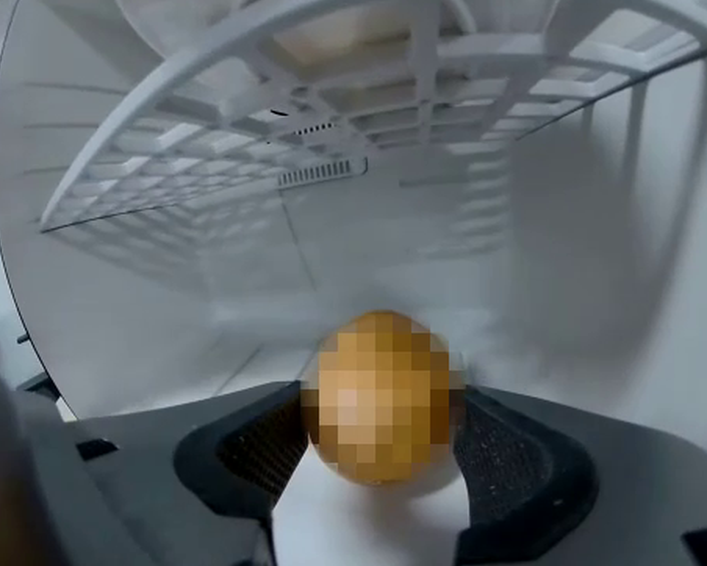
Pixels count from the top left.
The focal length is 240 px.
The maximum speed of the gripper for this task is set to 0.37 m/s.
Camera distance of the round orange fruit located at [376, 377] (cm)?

8.3 cm

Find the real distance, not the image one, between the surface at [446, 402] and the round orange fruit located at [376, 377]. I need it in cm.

2.9 cm

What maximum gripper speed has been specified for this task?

The specified maximum gripper speed is 0.37 m/s.

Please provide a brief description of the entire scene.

A gripper with two dark, padded fingers is positioned around a rounded, pixelated orange object. Behind it is a pale compartment with smooth walls, and a grid-like shelf extends across the upper part of the view.

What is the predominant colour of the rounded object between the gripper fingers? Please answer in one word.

Orange

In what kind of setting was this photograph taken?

The photograph was taken inside a pale, smooth-walled compartment that resembles the interior of a refrigerator.

